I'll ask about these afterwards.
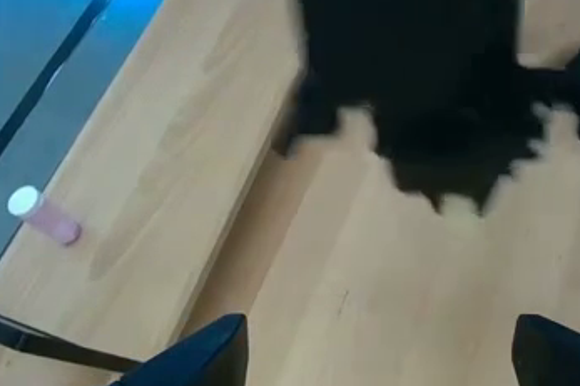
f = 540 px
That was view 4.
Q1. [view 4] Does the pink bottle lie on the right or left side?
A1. left

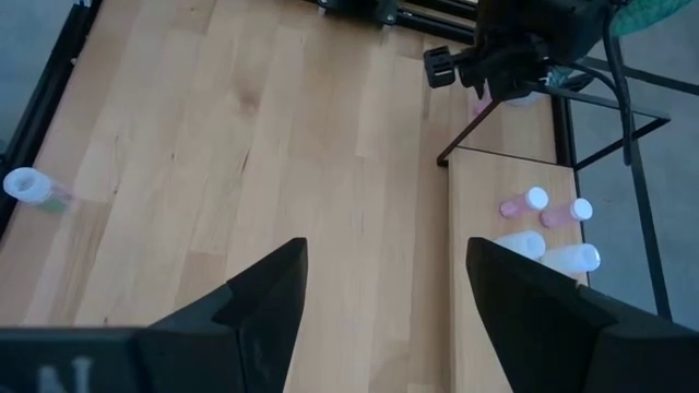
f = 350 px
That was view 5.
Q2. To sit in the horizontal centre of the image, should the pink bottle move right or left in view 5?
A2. left

